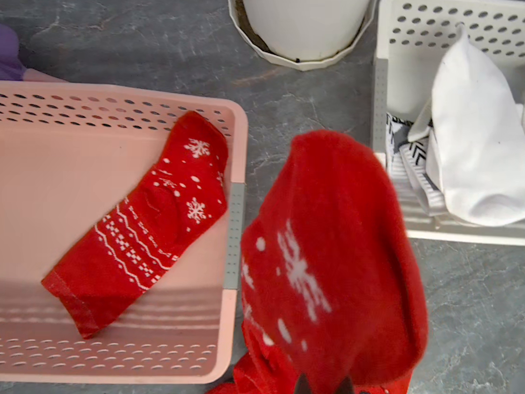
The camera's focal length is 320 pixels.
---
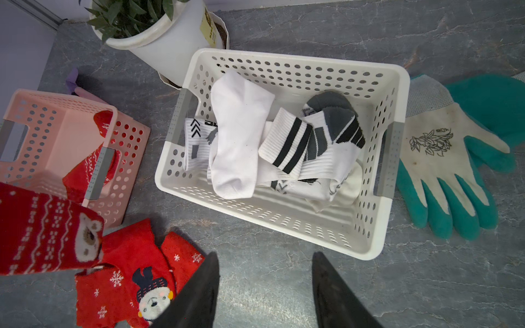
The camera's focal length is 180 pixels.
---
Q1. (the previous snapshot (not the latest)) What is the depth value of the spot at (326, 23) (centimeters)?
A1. 29.8 cm.

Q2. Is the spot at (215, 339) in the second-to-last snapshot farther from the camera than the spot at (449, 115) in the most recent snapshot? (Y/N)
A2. Y.

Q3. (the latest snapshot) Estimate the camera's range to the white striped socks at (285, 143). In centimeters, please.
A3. 24.1 cm.

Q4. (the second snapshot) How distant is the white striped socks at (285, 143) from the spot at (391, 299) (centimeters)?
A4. 23.9 cm.

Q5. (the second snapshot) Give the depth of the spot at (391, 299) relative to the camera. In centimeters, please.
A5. 24.4 cm.

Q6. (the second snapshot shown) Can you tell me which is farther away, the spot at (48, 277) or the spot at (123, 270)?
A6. The spot at (48, 277).

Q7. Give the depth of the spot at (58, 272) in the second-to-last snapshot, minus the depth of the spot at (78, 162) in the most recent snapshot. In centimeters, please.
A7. -5.9 cm.

